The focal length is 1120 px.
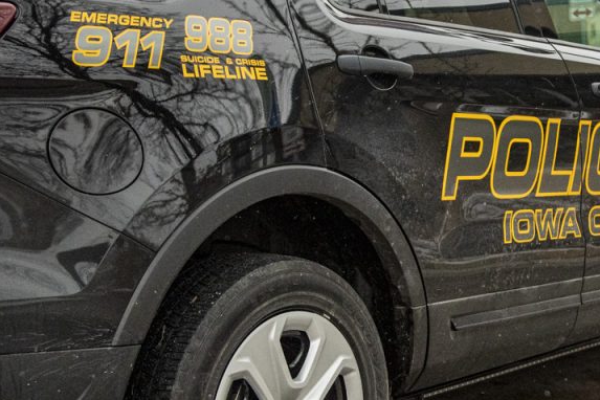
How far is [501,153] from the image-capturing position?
3.34 metres

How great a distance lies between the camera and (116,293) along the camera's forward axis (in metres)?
2.40

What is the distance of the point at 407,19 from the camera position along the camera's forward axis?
10.5 ft

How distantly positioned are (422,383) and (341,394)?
17.4 inches

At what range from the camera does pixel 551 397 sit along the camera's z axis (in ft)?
14.7

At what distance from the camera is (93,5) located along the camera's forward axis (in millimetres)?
2442

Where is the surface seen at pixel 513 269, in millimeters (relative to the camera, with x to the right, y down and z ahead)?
(649, 212, 3362)

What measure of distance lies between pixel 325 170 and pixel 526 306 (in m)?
0.99

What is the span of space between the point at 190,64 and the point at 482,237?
1.13m

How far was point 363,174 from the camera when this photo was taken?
9.54 feet

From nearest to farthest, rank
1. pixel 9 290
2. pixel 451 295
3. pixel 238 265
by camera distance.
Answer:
pixel 9 290, pixel 238 265, pixel 451 295

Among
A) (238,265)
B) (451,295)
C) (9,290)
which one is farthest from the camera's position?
(451,295)

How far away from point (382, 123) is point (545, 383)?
216cm

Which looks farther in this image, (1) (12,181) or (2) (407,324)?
(2) (407,324)

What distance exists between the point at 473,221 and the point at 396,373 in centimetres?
49

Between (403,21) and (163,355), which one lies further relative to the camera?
(403,21)

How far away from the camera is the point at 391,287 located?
3.07 m

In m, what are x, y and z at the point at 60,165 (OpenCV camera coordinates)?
(-0.48, -0.07, 2.33)

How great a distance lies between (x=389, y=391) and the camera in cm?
299

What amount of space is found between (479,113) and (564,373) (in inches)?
79.5

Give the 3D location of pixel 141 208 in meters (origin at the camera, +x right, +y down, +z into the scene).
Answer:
(-0.33, 0.02, 2.43)

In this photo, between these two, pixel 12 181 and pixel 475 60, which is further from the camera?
pixel 475 60

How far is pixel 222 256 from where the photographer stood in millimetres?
2766
